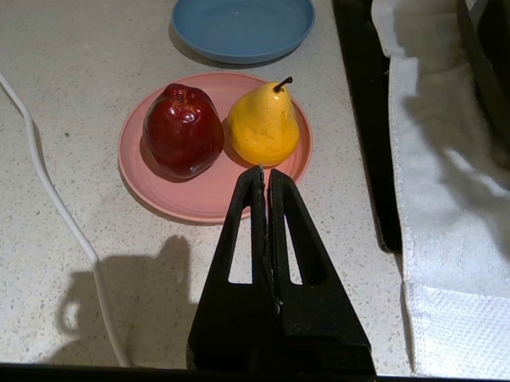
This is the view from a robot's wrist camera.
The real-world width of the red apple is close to 2.7 in.
